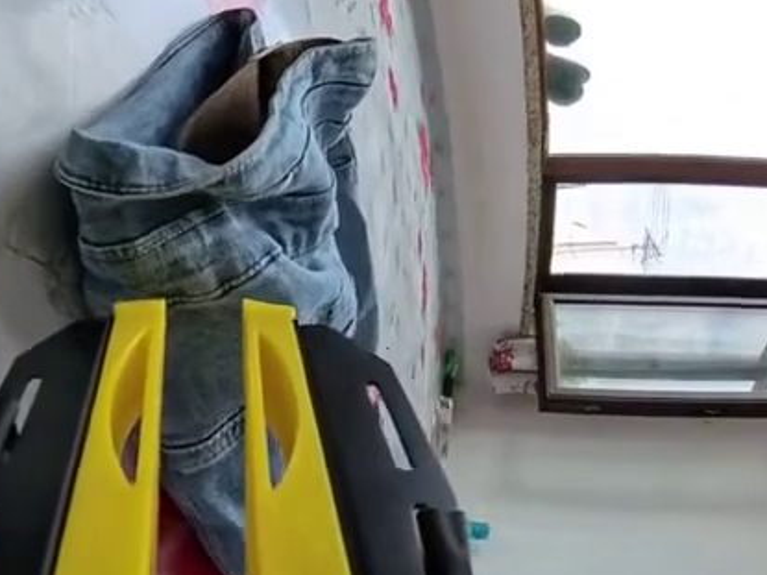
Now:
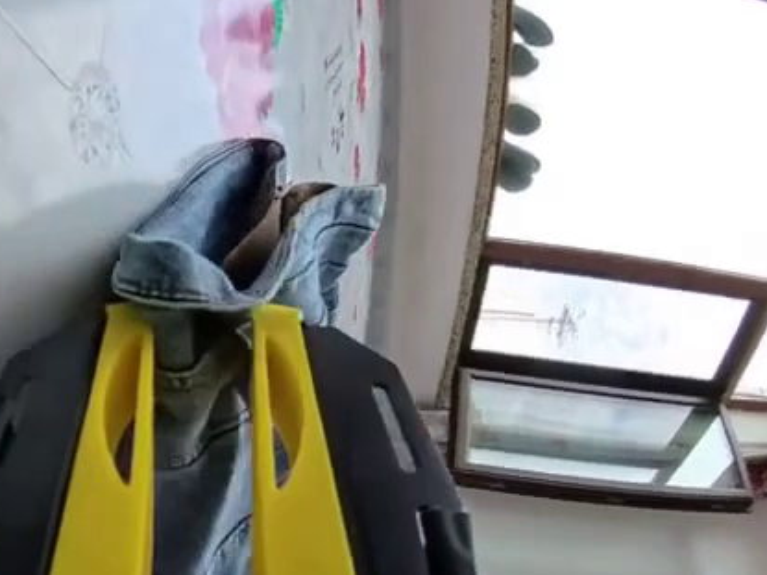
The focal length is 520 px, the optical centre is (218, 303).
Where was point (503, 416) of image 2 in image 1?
[591, 339]
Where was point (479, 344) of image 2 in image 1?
[558, 268]
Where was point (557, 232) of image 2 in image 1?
[618, 140]
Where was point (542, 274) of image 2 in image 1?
[610, 186]
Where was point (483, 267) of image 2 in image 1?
[548, 186]
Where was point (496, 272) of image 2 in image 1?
[563, 190]
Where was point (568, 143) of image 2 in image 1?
[613, 49]
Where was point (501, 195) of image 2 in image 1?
[554, 109]
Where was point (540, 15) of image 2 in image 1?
out of view
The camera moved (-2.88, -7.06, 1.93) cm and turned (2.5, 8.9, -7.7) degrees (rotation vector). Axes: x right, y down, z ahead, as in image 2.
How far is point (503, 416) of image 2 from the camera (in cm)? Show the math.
In image 1: (591, 339)
Lens distortion: too large to triangulate
Depth ~ 225.3 cm
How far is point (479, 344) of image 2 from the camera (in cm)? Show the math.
In image 1: (558, 268)
Lens distortion: too large to triangulate
Depth ~ 232.0 cm
